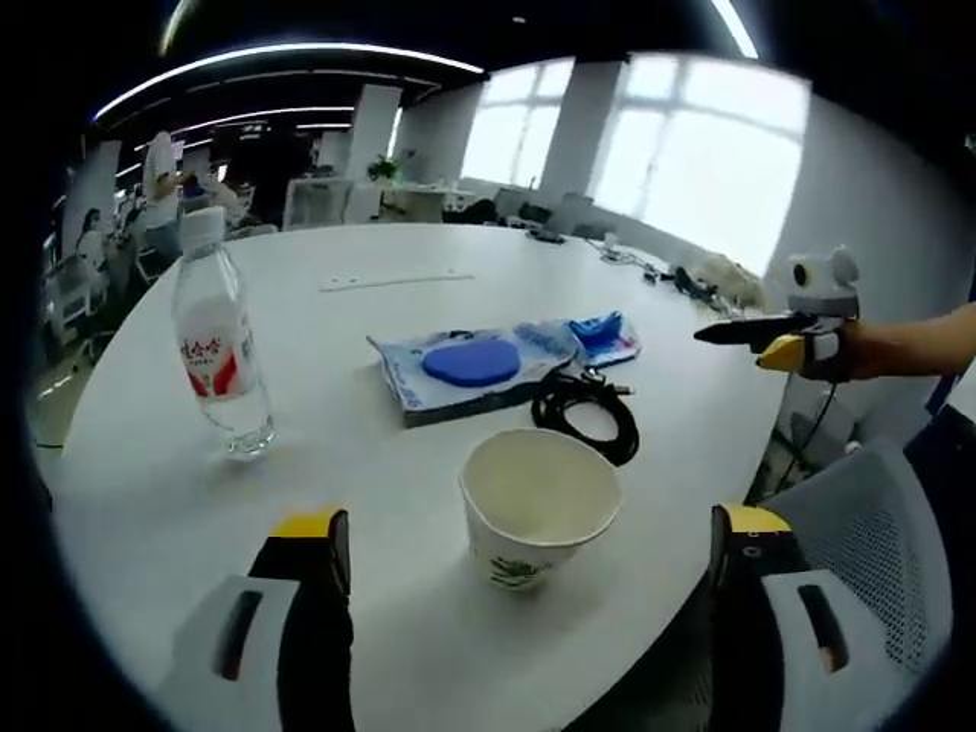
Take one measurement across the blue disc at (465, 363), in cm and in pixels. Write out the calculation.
Actual size ≈ 10.3 cm
Edges: (421, 363), (519, 363)
Apparent size = 519 - 421 = 98 px
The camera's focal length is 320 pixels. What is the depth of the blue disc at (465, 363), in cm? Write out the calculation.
Distance = focal length · actual size / apparent size = 320 · 10.3 / 98 = 33.6 cm
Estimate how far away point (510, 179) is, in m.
3.33
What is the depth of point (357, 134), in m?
3.70
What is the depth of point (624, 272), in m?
1.02
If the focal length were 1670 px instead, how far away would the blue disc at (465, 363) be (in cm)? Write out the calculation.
Distance = focal length · actual size / apparent size = 1670 · 10.3 / 98 = 175.5 cm
